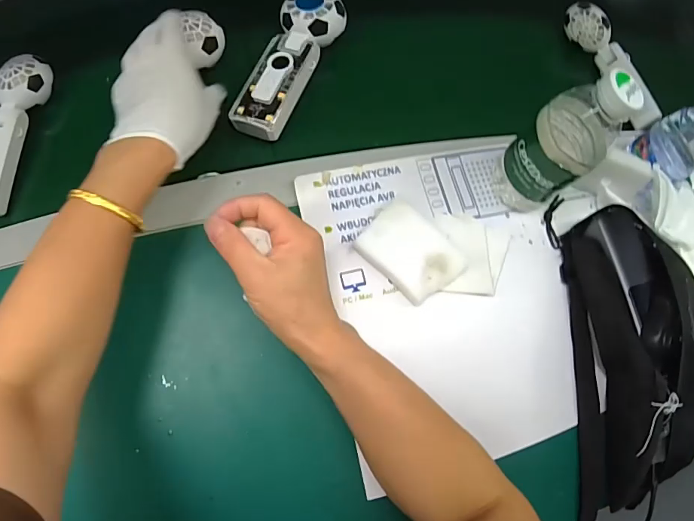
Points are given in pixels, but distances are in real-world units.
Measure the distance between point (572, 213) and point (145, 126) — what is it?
406 mm

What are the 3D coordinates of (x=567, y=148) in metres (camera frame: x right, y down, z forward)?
(0.189, -0.095, 0.352)

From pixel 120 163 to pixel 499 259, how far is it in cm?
32.7

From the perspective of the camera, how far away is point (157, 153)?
0.968 feet

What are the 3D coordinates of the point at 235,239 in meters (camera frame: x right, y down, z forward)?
(-0.076, -0.015, 0.313)

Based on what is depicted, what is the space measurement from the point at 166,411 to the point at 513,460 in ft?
1.023

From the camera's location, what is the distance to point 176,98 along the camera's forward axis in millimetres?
327

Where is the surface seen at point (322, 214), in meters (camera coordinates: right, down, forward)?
(-0.021, -0.039, 0.393)

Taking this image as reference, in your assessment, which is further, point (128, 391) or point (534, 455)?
point (534, 455)

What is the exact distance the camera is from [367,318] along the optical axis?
1.253ft

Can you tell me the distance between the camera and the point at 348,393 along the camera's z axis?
0.318 meters

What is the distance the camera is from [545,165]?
0.348 metres

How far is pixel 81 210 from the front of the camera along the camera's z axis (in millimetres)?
258

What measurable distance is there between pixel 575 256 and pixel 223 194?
0.333m

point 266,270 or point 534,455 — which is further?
point 534,455

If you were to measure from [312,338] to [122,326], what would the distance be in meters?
0.166

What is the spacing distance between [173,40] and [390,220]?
0.242 metres

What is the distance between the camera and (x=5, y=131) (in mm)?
339

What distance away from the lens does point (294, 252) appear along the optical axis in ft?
1.012

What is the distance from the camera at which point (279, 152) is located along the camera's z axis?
40.7 cm

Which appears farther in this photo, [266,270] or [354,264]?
[354,264]
